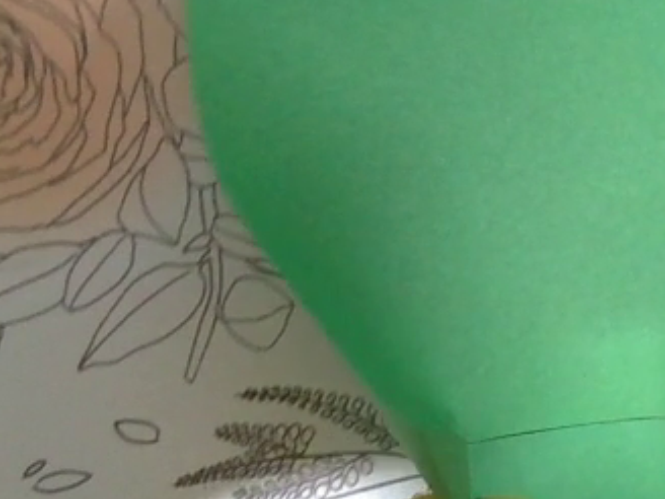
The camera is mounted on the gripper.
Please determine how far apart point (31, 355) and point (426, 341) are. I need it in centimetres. 4.8 cm
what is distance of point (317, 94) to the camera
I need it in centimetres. 9.6 cm
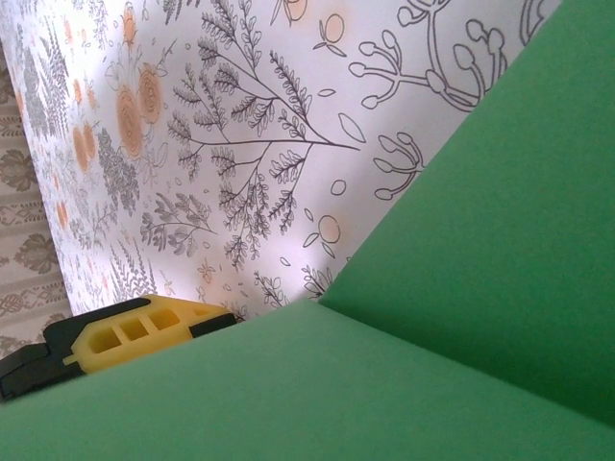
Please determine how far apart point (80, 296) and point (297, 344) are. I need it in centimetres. 54.9 cm
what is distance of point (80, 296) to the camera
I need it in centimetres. 52.5 cm
